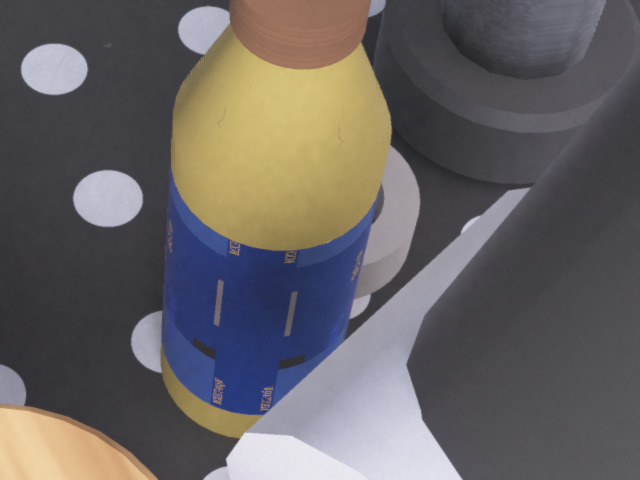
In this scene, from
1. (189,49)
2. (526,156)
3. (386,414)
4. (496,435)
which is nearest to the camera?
(496,435)

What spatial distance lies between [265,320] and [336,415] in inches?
5.14

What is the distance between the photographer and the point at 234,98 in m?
0.362

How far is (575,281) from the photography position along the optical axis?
0.733ft

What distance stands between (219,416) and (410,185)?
9.5cm

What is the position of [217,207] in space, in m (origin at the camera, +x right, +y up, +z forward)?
(-0.024, 0.008, 0.380)

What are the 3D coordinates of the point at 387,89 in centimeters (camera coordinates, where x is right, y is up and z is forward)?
(2.2, 4.8, 52.7)

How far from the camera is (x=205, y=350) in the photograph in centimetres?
43.5

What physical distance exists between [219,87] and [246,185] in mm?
23

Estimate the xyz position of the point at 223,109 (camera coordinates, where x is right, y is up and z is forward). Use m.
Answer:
(-0.021, 0.029, 0.365)

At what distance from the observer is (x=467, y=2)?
1.626 ft

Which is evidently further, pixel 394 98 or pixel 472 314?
pixel 394 98

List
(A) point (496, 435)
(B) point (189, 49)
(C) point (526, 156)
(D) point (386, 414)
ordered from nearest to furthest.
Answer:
(A) point (496, 435) < (D) point (386, 414) < (C) point (526, 156) < (B) point (189, 49)

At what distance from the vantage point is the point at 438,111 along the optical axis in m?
0.507

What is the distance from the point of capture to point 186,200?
15.37 inches

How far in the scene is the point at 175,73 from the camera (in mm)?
540

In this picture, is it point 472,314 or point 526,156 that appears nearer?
point 472,314

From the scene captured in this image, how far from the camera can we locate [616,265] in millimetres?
214

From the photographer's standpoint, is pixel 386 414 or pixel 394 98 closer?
pixel 386 414

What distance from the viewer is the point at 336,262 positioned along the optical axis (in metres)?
0.401

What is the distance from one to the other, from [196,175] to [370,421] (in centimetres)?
11.3

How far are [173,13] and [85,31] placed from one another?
0.031 meters

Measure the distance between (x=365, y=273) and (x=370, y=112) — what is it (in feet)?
0.396
